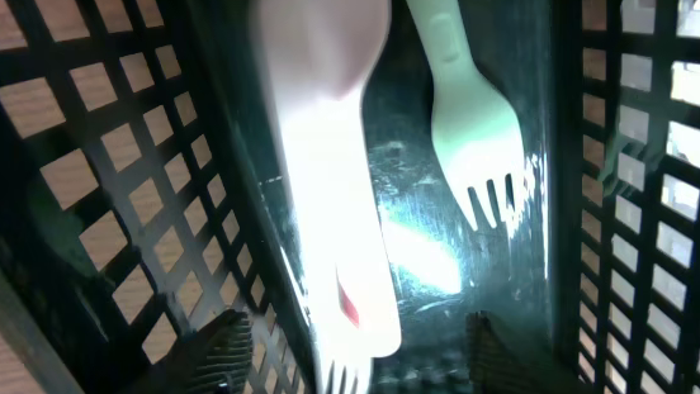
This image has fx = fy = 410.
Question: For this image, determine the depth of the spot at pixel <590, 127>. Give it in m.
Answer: About 0.119 metres

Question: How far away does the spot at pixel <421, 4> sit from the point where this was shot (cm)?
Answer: About 11.5 centimetres

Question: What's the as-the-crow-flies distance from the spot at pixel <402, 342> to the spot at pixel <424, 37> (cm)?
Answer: About 12.2 centimetres

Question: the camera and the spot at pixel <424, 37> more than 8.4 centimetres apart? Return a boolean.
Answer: True

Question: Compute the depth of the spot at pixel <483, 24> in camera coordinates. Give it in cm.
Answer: About 12.0 centimetres

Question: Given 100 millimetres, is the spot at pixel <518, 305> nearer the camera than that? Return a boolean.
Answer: False

